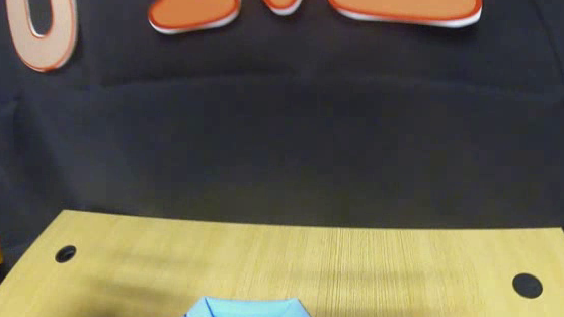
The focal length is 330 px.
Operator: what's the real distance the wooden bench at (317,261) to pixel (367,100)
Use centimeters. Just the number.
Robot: 28.6
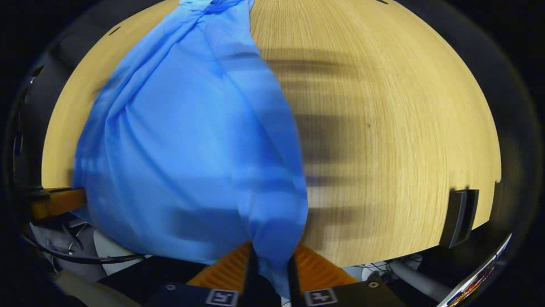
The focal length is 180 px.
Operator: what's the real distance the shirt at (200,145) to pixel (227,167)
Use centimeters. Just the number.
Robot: 3.2
